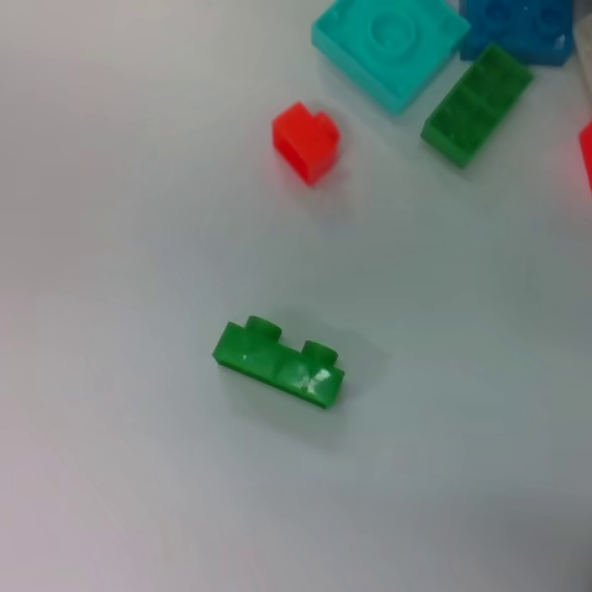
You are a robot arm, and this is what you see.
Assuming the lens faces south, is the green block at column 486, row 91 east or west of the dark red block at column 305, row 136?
West.
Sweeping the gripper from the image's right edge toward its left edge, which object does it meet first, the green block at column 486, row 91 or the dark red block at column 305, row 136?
The green block.
